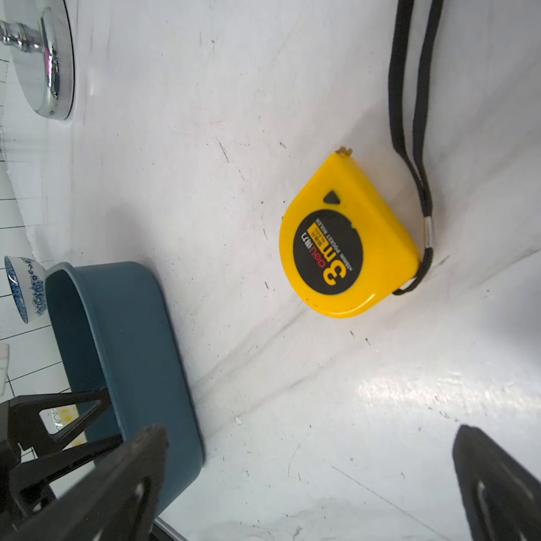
What is the remaining forward travel for the fingers to reach the yellow tape measure at 338,244? (Unit: m) Just the number.
=> 0.056
